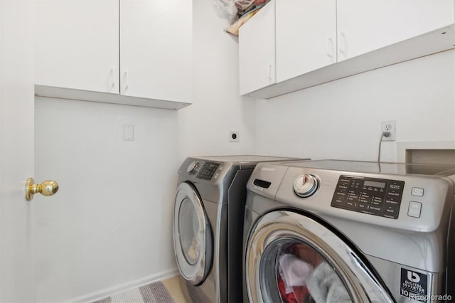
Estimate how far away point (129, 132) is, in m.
1.677
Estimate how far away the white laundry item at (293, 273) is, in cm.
90.9
